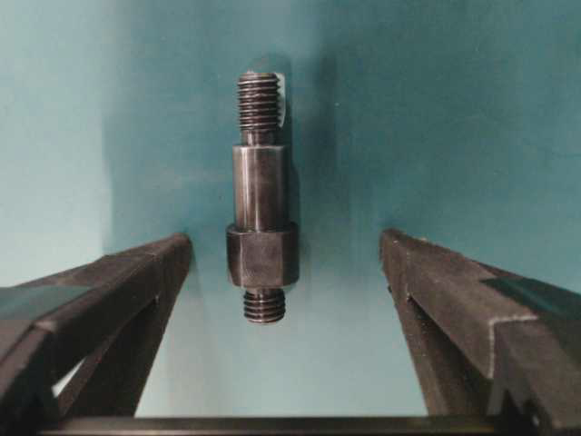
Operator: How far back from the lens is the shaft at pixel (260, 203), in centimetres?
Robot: About 15.1 cm.
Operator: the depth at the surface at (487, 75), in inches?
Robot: About 6.2 in from the camera.
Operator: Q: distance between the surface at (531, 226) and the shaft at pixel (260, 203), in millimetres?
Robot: I'd say 81 mm.
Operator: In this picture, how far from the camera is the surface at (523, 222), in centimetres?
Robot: Around 17.1 cm.
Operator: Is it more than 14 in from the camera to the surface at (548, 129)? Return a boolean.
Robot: false
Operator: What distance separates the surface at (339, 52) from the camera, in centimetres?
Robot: Its depth is about 15.5 cm.
